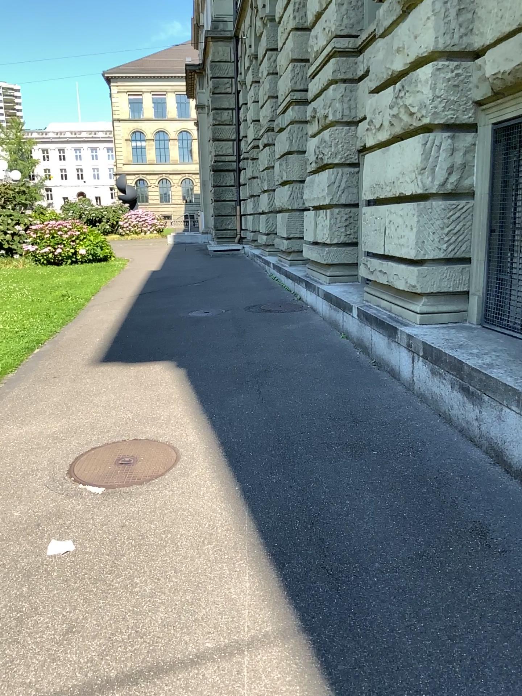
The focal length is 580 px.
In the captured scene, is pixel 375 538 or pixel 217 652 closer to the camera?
pixel 217 652

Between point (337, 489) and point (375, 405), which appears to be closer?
point (337, 489)

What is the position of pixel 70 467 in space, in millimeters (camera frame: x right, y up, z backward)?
(-1137, -765, -3480)

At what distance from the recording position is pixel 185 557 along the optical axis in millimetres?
2572

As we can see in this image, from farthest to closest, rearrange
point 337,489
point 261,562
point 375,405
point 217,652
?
point 375,405
point 337,489
point 261,562
point 217,652

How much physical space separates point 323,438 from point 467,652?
1900 mm

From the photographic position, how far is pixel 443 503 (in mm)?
2885

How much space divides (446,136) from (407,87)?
527 mm

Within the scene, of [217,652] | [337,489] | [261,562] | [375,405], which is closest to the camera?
[217,652]

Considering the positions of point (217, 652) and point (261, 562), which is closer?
point (217, 652)

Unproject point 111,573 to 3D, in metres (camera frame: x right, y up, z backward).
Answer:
(-0.64, -1.00, -2.48)

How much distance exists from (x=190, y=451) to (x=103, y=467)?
21.5 inches

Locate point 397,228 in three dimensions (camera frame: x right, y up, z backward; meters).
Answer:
(1.16, 0.95, -4.92)

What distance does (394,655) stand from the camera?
1947 mm

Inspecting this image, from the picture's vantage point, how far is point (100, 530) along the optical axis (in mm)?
2812

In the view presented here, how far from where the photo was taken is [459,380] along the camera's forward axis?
3.73m

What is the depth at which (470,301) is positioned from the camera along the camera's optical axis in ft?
15.3

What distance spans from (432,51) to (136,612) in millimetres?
4357

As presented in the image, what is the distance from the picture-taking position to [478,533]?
103 inches

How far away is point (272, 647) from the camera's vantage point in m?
2.03

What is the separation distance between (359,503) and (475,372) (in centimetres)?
118

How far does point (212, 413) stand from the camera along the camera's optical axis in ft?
14.3

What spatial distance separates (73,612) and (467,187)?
395cm
